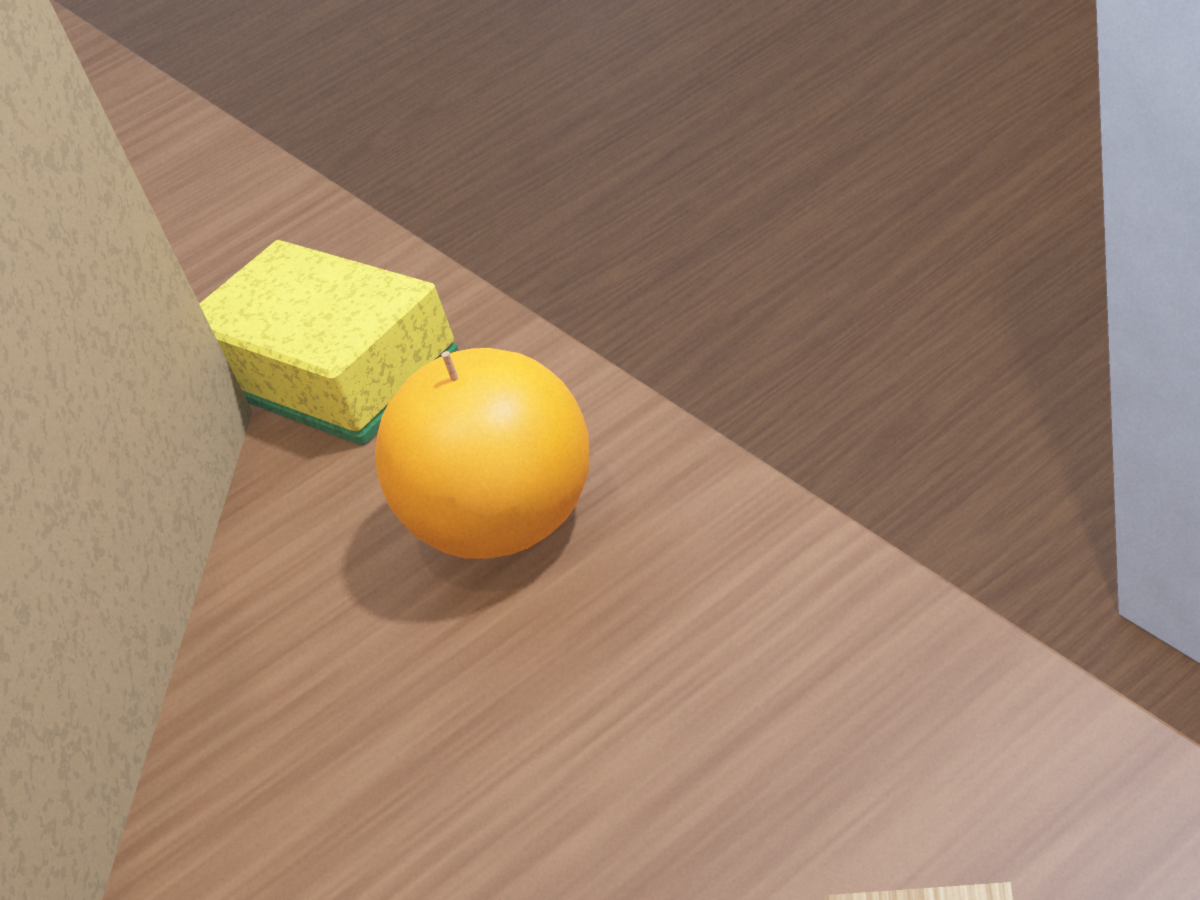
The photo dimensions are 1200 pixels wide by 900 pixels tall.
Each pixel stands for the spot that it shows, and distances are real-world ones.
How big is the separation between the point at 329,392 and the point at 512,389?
0.107 metres

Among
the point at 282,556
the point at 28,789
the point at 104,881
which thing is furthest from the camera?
the point at 282,556

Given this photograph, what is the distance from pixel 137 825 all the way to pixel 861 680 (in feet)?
0.727

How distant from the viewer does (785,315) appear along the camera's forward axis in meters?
1.942

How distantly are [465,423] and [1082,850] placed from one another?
0.709ft

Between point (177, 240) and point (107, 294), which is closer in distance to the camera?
point (107, 294)

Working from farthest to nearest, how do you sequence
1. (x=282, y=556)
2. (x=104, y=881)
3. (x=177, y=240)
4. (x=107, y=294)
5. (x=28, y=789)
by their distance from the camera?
(x=177, y=240), (x=282, y=556), (x=107, y=294), (x=104, y=881), (x=28, y=789)

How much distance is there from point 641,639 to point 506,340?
17.3 cm

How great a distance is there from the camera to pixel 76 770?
0.471 meters

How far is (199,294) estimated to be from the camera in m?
0.710

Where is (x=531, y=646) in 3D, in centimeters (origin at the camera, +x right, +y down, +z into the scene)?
(-2.1, 6.1, 50.9)

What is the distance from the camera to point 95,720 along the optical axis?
19.11 inches

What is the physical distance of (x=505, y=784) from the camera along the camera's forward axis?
0.471 meters

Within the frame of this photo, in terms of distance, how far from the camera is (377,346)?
594mm

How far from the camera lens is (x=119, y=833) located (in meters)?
0.490

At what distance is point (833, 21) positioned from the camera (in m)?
2.441

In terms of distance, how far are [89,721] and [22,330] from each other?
11.7cm

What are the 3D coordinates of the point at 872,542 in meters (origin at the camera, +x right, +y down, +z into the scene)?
(0.085, 0.029, 0.508)

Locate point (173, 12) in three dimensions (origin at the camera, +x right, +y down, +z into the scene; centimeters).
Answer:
(-79.9, -82.0, 305.2)

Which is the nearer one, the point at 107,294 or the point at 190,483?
the point at 107,294

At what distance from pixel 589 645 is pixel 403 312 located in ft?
0.535

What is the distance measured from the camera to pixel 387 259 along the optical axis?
695mm
